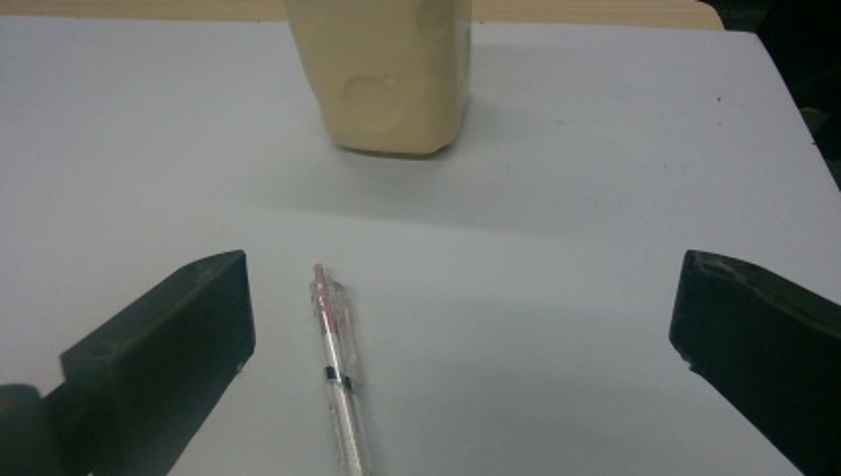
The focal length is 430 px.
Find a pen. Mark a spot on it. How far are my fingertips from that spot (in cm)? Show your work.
Where the fingertips would meet: at (453, 262), depth ≈ 11.2 cm
Pen: at (332, 310), depth ≈ 20.0 cm
Ahead = object depth − fingertip depth = 20.0 − 11.2 = 8.8 cm
Right of the fingertips ≈ -4.9 cm
Down from the fingertips ≈ 2.7 cm
Total distance = √(ahead² + right² + down²) = √(8.8² + (-4.9)² + 2.7²) = 10.4 cm
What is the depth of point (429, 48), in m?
0.20
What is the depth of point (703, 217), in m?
0.22
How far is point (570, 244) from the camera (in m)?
0.21
